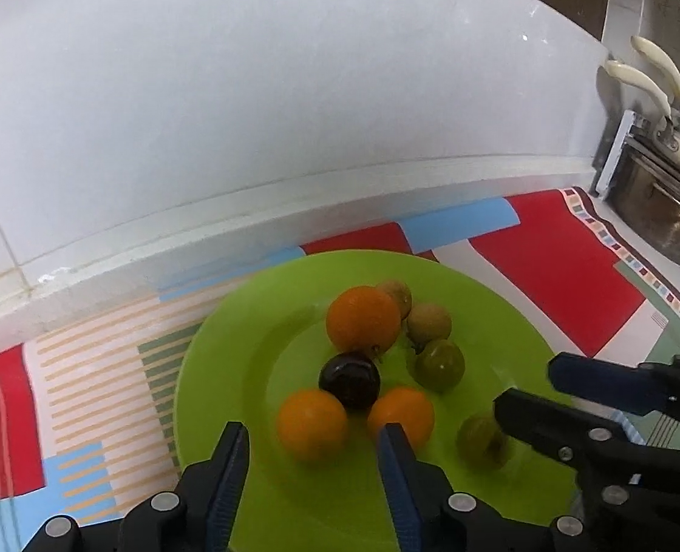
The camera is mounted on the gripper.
Input: At what distance from the camera does the white tiled wall near (227, 108) appear (m)?
Output: Approx. 0.201 m
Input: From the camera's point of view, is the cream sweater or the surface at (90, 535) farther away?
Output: I don't see the cream sweater anywhere in the frame.
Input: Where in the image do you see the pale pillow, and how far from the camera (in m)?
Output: I can't find the pale pillow in this picture.
Input: Give me the depth of the surface at (400, 469). [m]
Output: Approx. 0.088 m
Input: Locate a dark plum and estimate the distance from the camera (m).
Output: (350, 380), 0.172 m
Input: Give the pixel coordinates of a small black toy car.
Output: The camera can't see the small black toy car from here.
Input: Depth of the surface at (491, 76) from the viewer (m)?
Output: Approx. 0.289 m
Input: Do you have the lime green plate in sight? True or false?
Output: True
